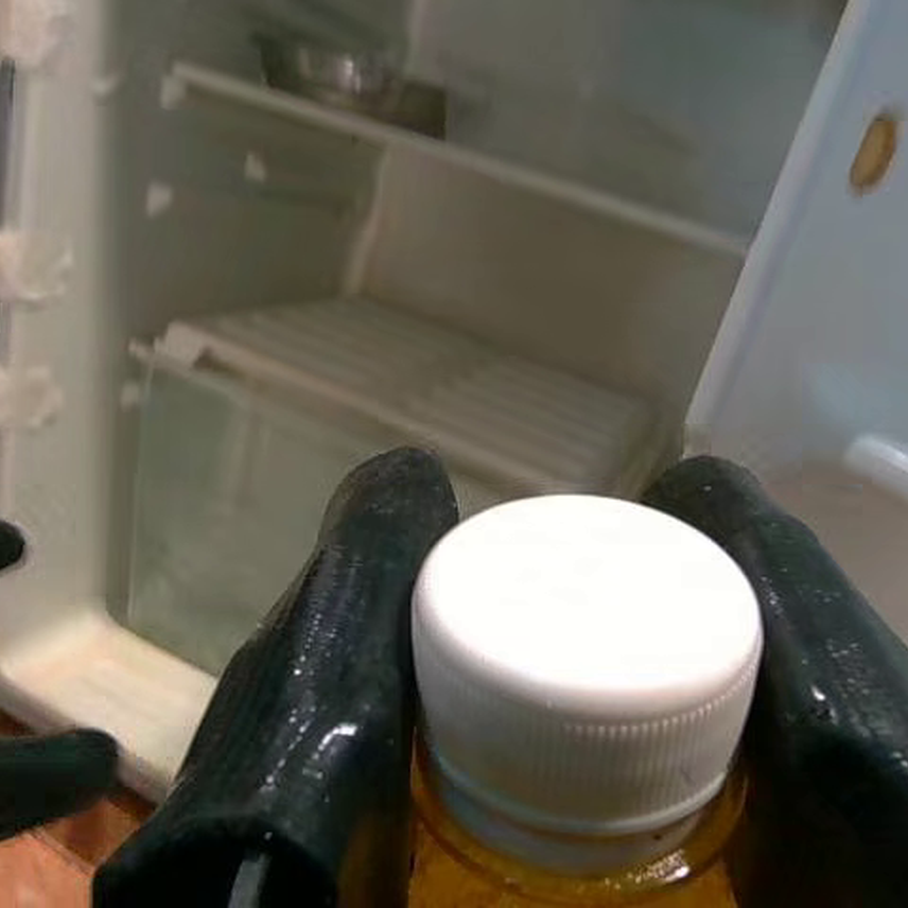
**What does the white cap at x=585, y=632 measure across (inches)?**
1.0 in

